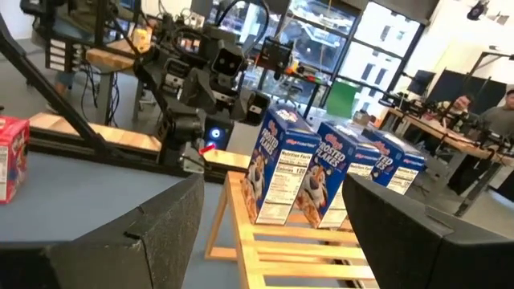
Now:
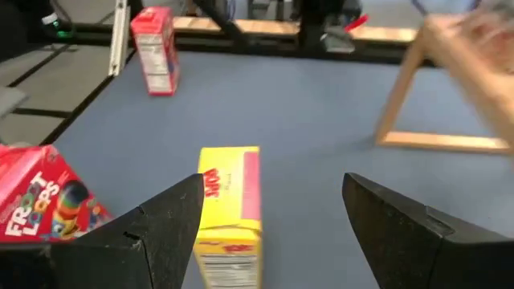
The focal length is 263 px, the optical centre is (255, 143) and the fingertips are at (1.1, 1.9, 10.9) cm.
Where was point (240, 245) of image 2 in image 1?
out of view
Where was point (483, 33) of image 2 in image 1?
[247, 194]
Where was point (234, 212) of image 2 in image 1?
out of view
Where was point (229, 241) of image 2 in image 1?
out of view
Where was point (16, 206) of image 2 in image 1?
out of view
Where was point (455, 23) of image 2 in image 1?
[240, 181]
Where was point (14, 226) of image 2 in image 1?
out of view
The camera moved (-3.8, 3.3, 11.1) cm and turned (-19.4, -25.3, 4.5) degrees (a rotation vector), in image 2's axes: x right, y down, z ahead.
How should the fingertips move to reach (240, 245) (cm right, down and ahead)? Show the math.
In image 1: out of view, so can't triangulate
Estimated depth ≈ 15.5 cm
Right of the camera = (x − centre x) × depth ÷ focal length = (240 − 255) × 15.5 ÷ 263 = -0.9 cm
Down from the camera = (y − centre y) × depth ÷ focal length = (245 − 143) × 15.5 ÷ 263 = 6.0 cm
From the fingertips = (right, down, depth) − fingertips = (-0.9, 6.0, 15.5) − (1.1, 1.9, 10.9) = (-2.0, 4.1, 4.6) cm
Would the fingertips close on that exact spot? no
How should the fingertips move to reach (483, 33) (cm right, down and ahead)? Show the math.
In image 1: (247, 194)
Lens distortion: small
Corrected for the turn = (247, 194) rotated by (19.4, 25.3, -4.5) degrees = (371, 99)
Parallax in x = 371 − 483 = -112 px
Pixels from centre = 371 − 255 = 116 px
Depth = (focal length × move right − pixels from centre × move ahead) ÷ parallax = (263 × (-3.8) − 116 × 11.1) ÷ (-112) = (-999.4 − 1287.6) ÷ (-112) = -2287 ÷ (-112) = 20.4 cm
Right of the camera ≈ 17.9 cm
Down from the camera ≈ -8.7 cm
From the fingertips = (right, down, depth) − fingertips = (17.9, -8.7, 20.4) − (1.1, 1.9, 10.9) = (16.8, -10.6, 9.5) cm
Would the fingertips close on that exact spot? no
